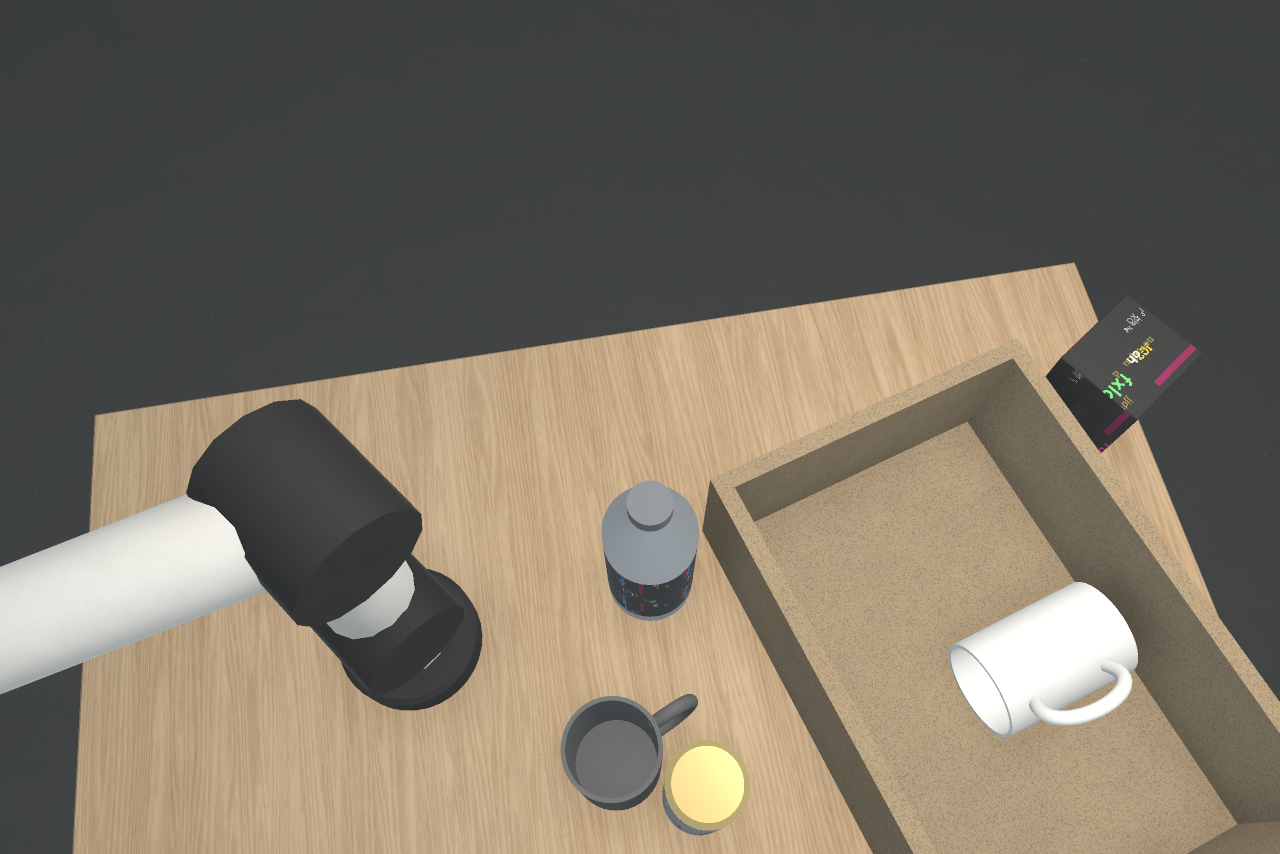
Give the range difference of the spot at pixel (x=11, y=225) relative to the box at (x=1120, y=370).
Approximately 980 millimeters.
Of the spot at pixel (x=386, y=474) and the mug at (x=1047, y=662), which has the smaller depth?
The mug at (x=1047, y=662).
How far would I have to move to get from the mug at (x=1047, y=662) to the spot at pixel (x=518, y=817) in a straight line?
Approximately 395 millimeters.
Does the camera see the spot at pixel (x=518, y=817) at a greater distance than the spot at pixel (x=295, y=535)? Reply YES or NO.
YES.
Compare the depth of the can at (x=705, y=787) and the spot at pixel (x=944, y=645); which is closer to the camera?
The can at (x=705, y=787).
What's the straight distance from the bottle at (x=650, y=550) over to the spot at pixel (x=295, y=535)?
Approximately 252 millimeters.
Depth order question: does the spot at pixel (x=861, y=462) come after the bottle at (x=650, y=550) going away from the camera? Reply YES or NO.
YES.
